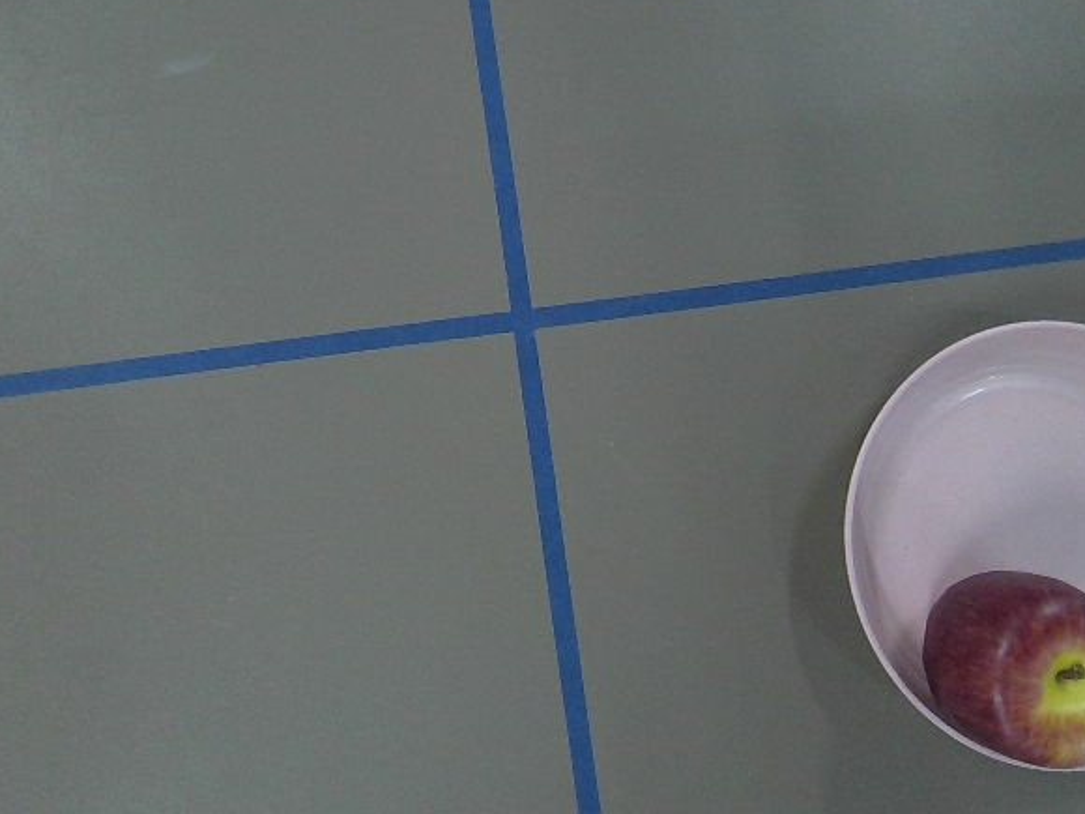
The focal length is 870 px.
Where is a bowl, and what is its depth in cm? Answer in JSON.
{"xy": [1026, 450], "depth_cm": 41.5}
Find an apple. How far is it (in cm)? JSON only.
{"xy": [1029, 665], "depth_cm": 33.8}
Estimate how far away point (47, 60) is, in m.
0.411
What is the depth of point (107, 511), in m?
0.389
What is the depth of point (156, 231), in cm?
40.5
